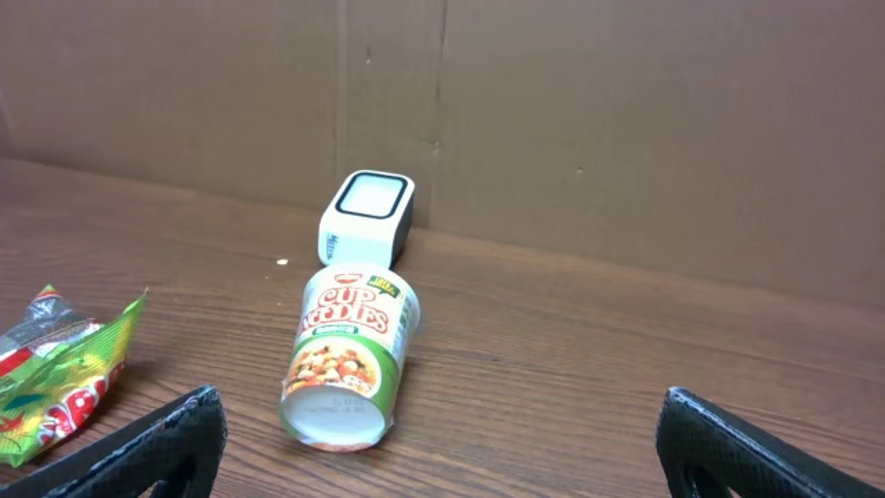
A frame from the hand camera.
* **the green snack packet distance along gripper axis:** 13.9cm.
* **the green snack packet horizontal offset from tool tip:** 25.2cm left.
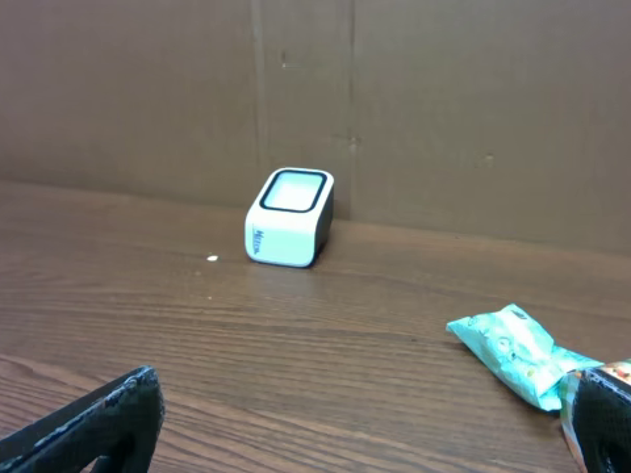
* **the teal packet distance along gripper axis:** 21.6cm.
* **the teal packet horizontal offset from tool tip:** 11.5cm right.
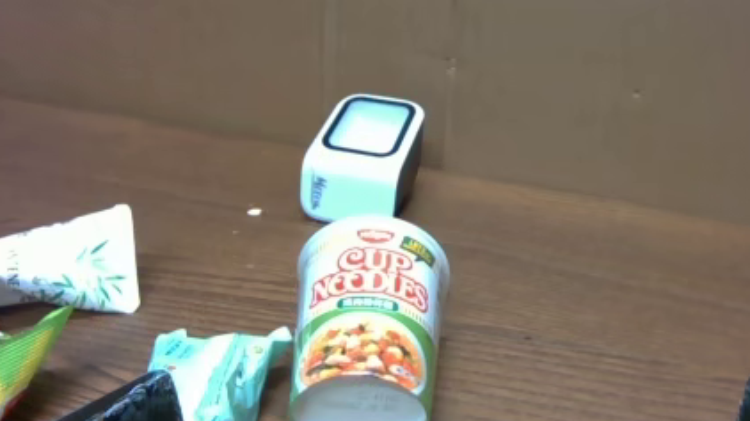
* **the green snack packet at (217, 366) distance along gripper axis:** 16.4cm.
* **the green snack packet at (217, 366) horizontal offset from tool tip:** 12.6cm left.
